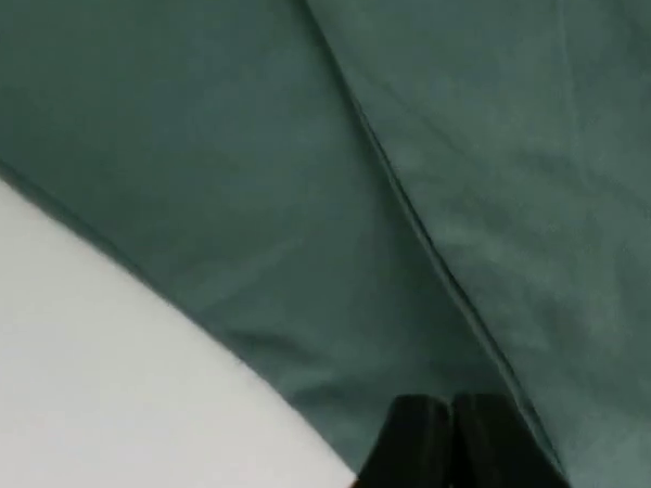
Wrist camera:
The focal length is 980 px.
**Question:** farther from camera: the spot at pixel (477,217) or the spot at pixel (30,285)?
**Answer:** spot at pixel (30,285)

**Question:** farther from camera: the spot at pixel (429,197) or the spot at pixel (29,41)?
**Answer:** spot at pixel (29,41)

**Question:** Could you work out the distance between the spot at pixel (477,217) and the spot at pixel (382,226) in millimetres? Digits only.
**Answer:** 23

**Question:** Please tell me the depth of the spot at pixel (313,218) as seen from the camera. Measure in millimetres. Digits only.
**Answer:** 226

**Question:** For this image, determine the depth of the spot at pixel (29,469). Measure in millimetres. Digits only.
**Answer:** 246

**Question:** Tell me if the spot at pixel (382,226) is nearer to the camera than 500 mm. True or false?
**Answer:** True.

